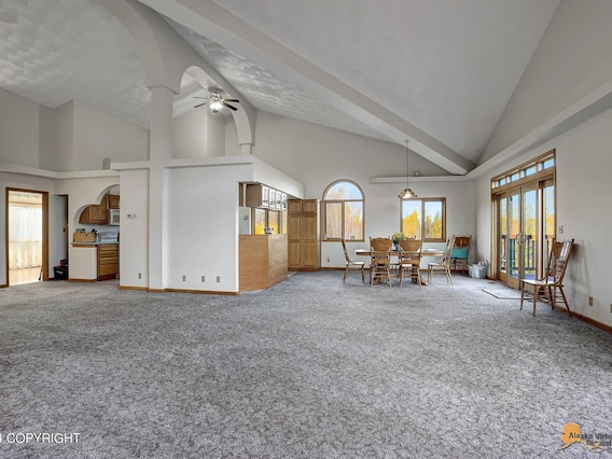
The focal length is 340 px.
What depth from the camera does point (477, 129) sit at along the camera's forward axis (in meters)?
7.41

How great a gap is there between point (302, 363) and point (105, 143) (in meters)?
9.00

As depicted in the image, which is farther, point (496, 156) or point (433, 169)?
point (433, 169)

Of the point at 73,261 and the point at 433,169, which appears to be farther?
the point at 433,169

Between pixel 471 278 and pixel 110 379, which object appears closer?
pixel 110 379

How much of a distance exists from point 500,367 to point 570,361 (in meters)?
0.73

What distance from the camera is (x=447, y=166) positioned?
884 cm

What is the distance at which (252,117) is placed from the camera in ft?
34.6

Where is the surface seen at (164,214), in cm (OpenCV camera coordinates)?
(-273, -28, 653)

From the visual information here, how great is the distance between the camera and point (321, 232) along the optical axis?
33.9 ft

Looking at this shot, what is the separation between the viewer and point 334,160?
10221mm

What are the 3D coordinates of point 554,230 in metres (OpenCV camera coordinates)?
(3.89, 0.01, 5.26)

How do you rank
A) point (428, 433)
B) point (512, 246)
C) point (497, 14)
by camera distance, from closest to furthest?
point (428, 433), point (497, 14), point (512, 246)

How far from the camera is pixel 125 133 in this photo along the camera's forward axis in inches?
383

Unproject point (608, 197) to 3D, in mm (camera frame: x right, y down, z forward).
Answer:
(3593, -378, 3985)

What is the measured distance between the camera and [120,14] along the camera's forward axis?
5.99 metres

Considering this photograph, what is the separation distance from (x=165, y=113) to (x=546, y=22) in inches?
258

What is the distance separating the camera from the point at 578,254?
4.59 meters

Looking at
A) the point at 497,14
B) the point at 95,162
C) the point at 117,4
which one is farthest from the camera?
the point at 95,162

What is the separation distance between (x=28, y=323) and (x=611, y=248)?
723cm

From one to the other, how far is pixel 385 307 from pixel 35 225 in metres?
10.6

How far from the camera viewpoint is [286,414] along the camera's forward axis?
84.3 inches

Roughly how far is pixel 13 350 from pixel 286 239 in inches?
223
